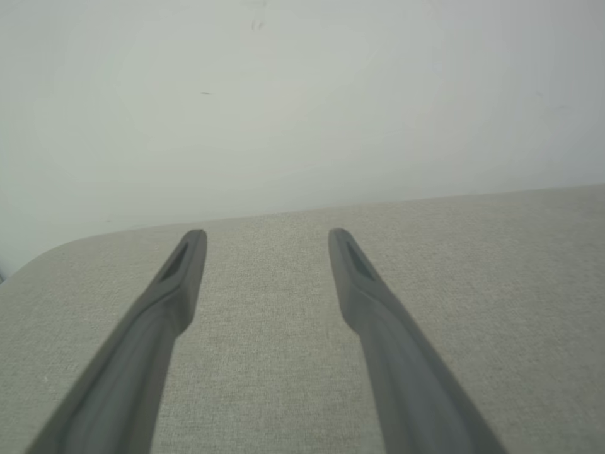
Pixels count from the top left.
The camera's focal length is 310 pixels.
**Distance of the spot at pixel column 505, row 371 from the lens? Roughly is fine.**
21 centimetres

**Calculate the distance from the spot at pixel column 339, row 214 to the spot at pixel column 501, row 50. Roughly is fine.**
41 centimetres

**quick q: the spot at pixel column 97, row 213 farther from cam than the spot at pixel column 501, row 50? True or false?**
true

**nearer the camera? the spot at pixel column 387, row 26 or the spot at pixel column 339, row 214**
the spot at pixel column 339, row 214

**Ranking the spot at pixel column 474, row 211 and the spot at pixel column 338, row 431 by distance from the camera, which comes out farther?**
the spot at pixel column 474, row 211

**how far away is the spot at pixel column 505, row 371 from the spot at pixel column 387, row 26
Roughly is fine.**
50 centimetres

